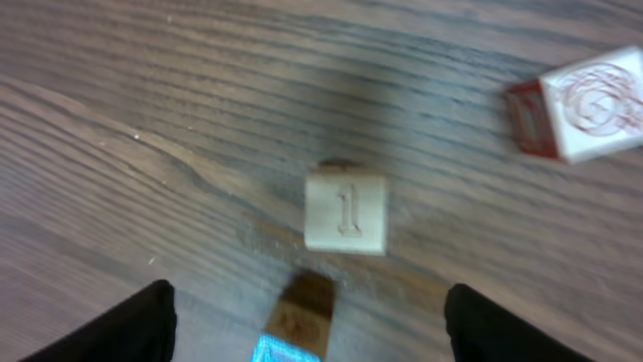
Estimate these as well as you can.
[INFO] the numbered cube at <347, 191> real width: 2.9 cm
[INFO] depth to the numbered cube at <347, 191>: 12.1 cm
